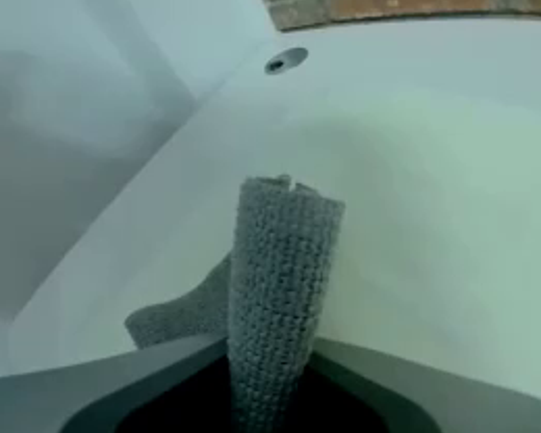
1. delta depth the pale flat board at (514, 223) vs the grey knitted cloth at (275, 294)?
9.4 cm
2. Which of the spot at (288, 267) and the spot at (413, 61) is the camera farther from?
the spot at (413, 61)
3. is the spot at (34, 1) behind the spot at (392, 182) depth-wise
yes
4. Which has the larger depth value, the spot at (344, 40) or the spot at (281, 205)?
the spot at (344, 40)
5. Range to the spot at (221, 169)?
32.1 cm
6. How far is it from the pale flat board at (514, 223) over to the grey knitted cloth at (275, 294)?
17.6 cm
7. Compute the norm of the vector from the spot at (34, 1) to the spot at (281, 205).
41.4 cm
